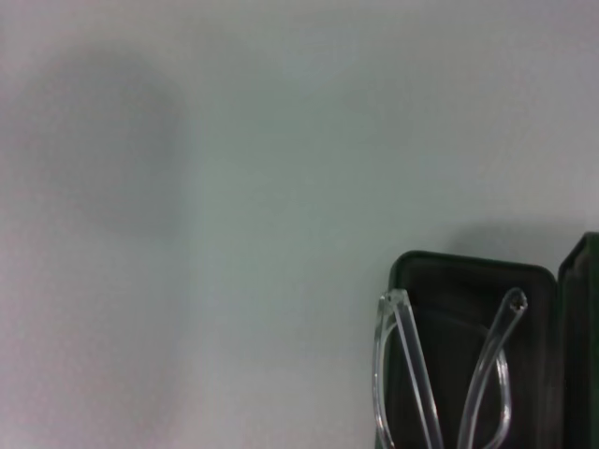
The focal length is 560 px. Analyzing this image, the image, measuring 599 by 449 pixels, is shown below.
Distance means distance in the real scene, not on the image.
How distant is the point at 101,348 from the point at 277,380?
2.94 inches

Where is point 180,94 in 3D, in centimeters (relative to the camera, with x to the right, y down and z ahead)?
(-5.9, -6.2, 26.7)

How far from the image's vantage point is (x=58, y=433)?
0.230m

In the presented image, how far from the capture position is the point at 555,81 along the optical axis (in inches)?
10.44

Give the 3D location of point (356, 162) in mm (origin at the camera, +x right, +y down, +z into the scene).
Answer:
(23, -29, 262)

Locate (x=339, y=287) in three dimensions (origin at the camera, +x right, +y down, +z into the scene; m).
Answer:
(0.015, 0.027, 0.249)

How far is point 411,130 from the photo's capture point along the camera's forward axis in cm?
26.6

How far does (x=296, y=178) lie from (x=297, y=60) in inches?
2.33

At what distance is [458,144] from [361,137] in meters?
0.045

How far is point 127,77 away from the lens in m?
0.268

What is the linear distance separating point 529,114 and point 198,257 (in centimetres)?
16.4

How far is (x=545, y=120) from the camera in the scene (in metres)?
0.262

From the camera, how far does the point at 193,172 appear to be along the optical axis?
25.8 centimetres

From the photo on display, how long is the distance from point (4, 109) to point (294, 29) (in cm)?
13.9

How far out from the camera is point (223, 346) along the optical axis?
24.1cm

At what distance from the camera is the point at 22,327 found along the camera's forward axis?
239 mm

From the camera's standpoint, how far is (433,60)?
0.272 m

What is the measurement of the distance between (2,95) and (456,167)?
211mm
